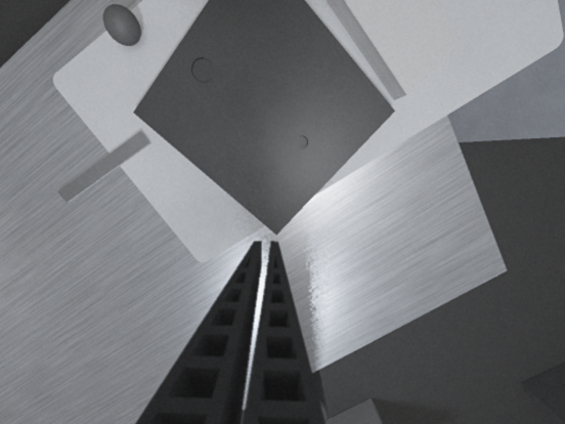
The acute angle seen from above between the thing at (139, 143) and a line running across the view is 32°.
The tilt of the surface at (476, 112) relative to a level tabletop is 90°.
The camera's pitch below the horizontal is 76°.
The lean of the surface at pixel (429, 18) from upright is 90°.
